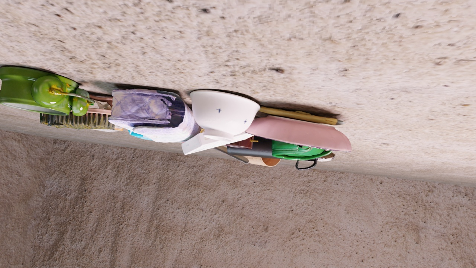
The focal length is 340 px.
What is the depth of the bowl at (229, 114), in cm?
55.9
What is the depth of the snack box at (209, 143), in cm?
69.4
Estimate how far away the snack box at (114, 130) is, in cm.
116.8
